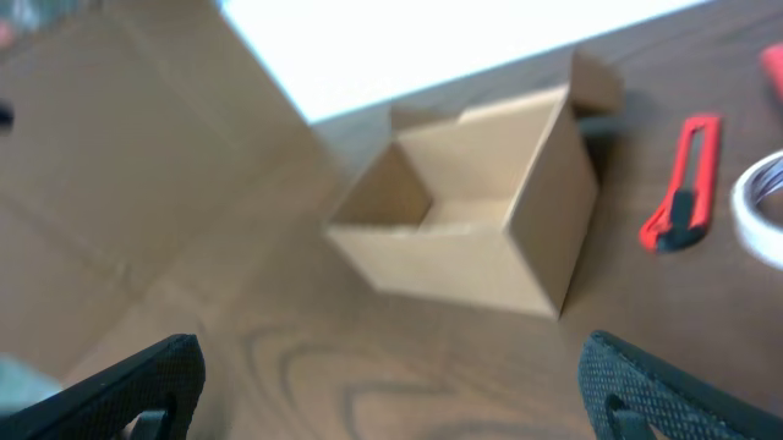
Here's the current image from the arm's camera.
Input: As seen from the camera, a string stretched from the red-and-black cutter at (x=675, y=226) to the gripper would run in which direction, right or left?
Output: Left.
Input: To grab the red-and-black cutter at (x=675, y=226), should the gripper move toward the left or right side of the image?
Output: Right.
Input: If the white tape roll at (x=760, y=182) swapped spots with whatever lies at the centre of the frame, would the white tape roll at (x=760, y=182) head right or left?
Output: Left.
